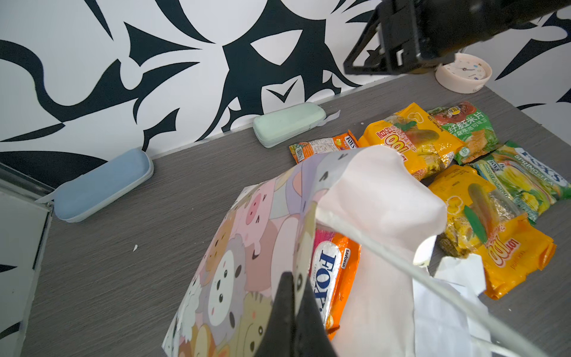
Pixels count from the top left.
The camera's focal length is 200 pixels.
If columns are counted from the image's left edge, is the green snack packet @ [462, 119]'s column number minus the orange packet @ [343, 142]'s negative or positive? positive
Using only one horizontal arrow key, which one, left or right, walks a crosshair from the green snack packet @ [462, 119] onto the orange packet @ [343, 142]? left
